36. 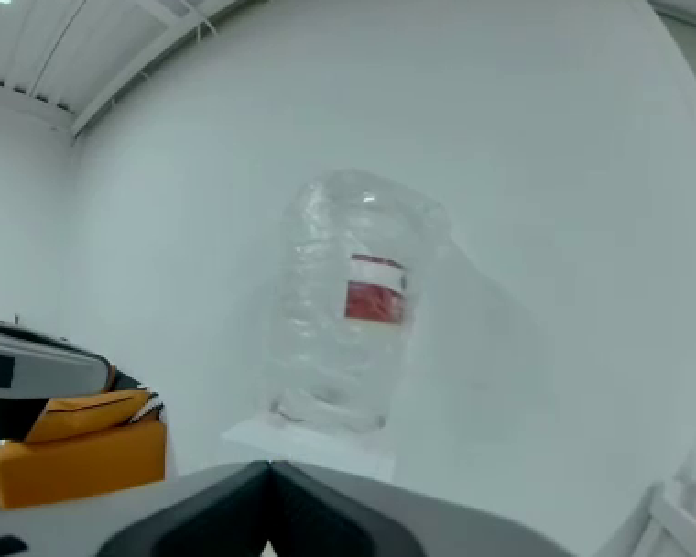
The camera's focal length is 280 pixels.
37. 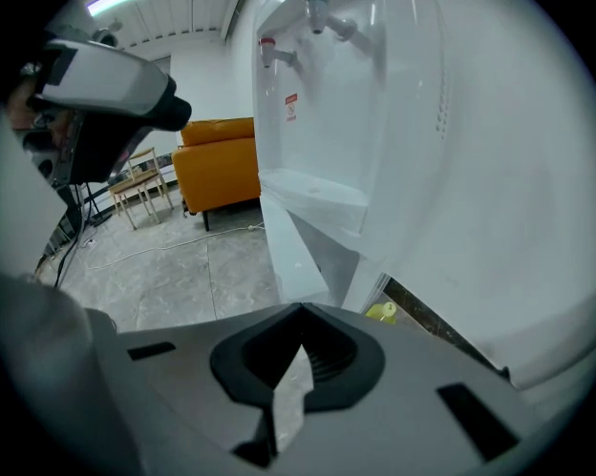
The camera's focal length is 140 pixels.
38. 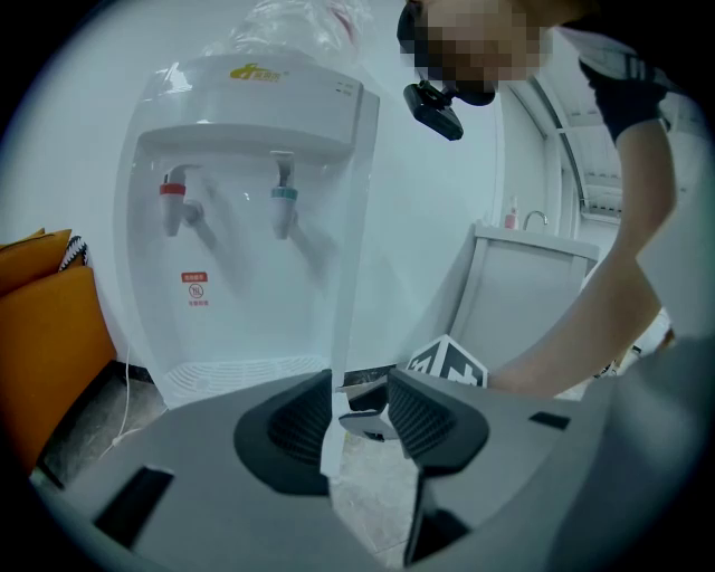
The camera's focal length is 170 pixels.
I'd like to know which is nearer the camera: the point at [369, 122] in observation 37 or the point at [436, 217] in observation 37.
the point at [369, 122] in observation 37

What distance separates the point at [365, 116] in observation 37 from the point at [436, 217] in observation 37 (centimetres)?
33.3 cm

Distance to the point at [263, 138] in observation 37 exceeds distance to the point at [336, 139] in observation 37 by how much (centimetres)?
10.3 cm

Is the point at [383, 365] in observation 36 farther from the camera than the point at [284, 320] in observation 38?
yes

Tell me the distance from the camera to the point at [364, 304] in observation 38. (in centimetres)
59.6 cm

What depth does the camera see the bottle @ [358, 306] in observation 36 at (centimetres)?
42.5 cm

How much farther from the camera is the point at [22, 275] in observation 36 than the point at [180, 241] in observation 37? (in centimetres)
59.2 cm

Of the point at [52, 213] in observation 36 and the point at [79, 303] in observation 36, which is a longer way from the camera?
the point at [52, 213] in observation 36

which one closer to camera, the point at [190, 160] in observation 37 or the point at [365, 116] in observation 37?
the point at [365, 116] in observation 37

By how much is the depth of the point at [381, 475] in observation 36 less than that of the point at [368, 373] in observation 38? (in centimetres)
35.0 cm

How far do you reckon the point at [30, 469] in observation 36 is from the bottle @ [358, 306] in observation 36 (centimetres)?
106.3 cm

